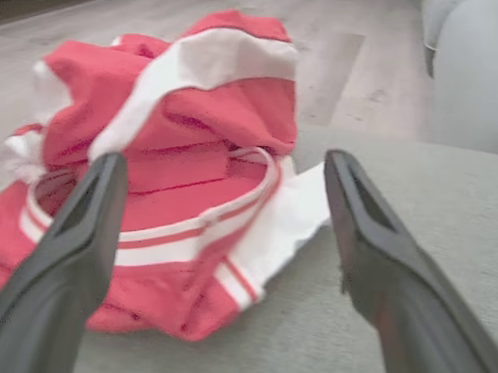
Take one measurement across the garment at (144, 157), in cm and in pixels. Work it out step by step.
True span ≈ 16.8 cm
Edge pixels: (35, 108), (311, 234)
Span in the image = √((311 − 35)² + (234 − 108)²) = 303 px
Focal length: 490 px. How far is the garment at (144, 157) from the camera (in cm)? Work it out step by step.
Distance from the camera = focal length × true span / span in the image = 490 × 16.8 / 303 = 27.2 cm
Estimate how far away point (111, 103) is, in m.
0.266
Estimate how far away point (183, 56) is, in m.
0.271
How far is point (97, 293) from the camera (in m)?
0.082
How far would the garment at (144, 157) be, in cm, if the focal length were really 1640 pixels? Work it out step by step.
Distance from the camera = focal length × true span / span in the image = 1640 × 16.8 / 303 = 90.9 cm
